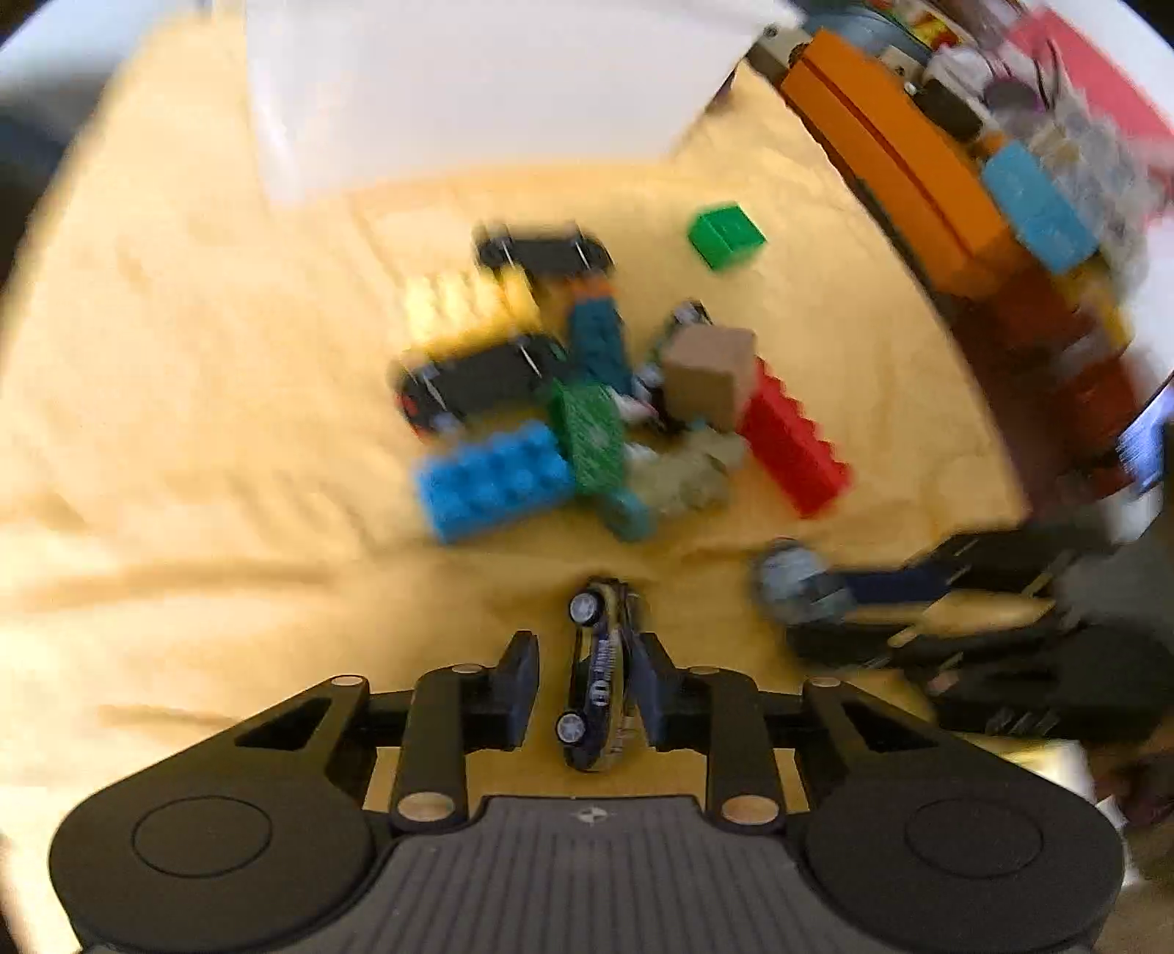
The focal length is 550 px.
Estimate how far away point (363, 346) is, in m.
0.17
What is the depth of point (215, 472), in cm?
13.8
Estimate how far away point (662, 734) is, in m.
0.09
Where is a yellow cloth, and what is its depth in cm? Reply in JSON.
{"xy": [213, 541], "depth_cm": 13.0}
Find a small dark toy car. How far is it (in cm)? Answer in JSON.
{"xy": [446, 392], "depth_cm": 16.1}
